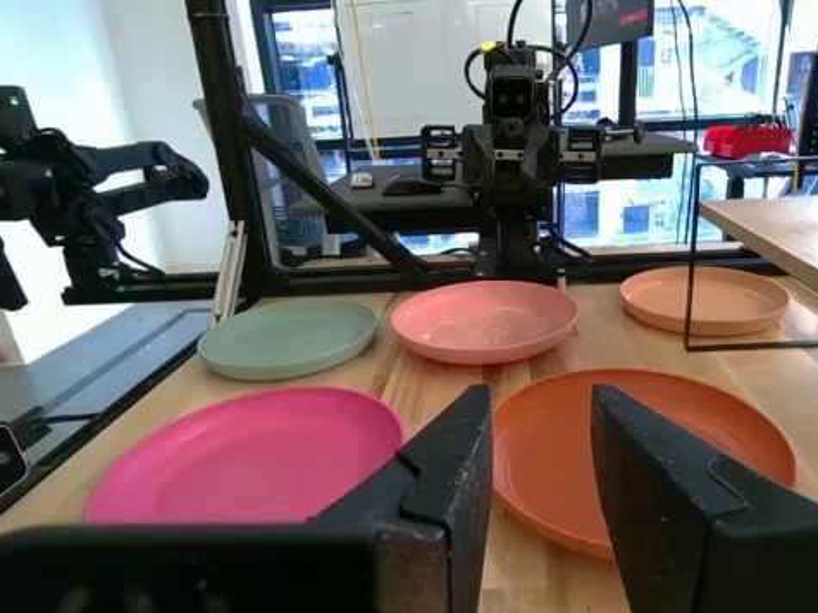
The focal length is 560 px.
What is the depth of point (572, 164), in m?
0.574
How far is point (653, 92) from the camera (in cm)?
343.0
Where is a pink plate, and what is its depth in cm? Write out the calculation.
Position in the image: (472, 324)
Edges: (393, 322), (574, 322)
Apparent size = 574 - 393 = 181 px
Physical size: about 19.0 cm
Distance = focal length * physical size / apparent size = 560 * 19.0 / 181 = 58.8 cm
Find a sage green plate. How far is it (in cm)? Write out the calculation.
Position in the image: (288, 338)
Edges: (201, 354), (376, 325)
Apparent size = sqrt((376 - 201)^2 + (354 - 325)^2) = 177 px
Physical size: about 17.6 cm
Distance = focal length * physical size / apparent size = 560 * 17.6 / 177 = 55.7 cm
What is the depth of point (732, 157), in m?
2.528
